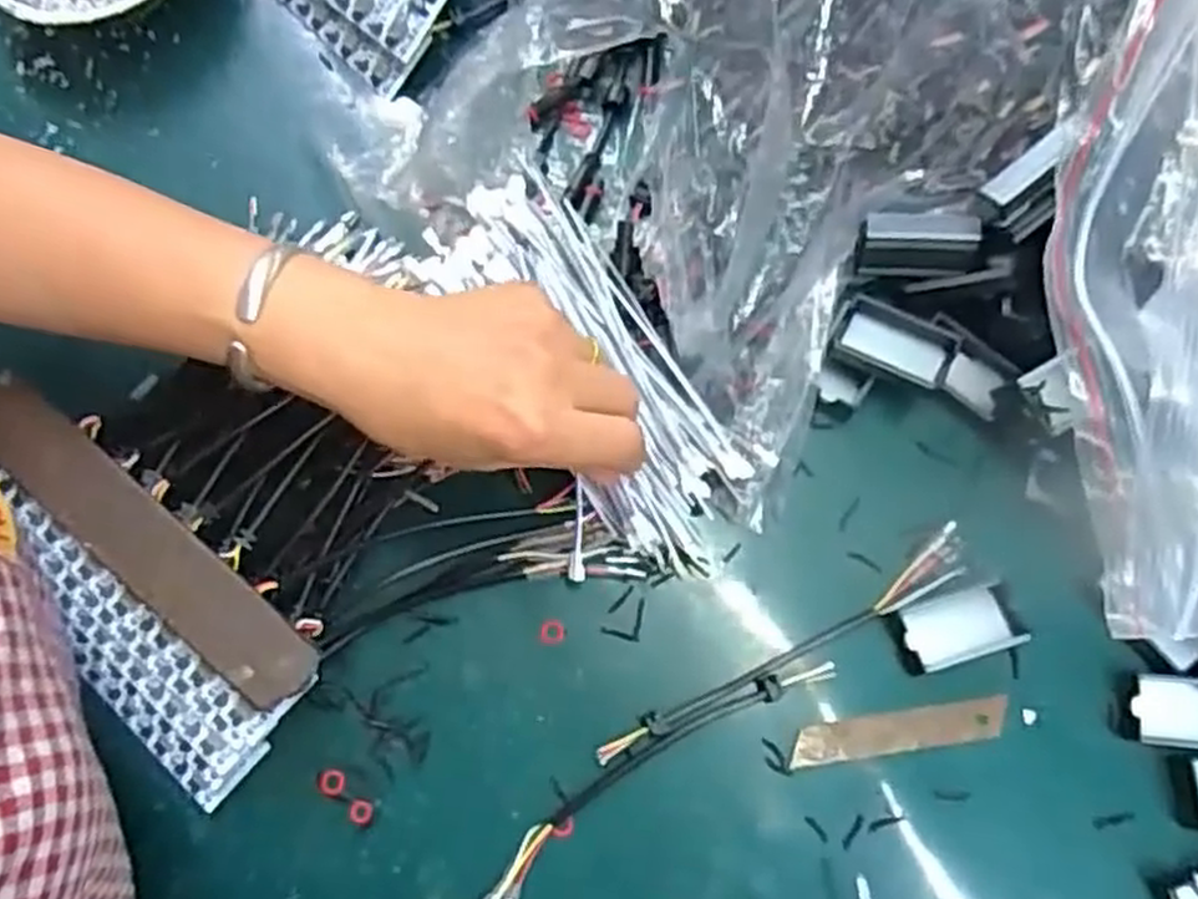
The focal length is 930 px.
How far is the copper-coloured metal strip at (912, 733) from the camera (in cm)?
41.5
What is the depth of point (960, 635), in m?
0.415
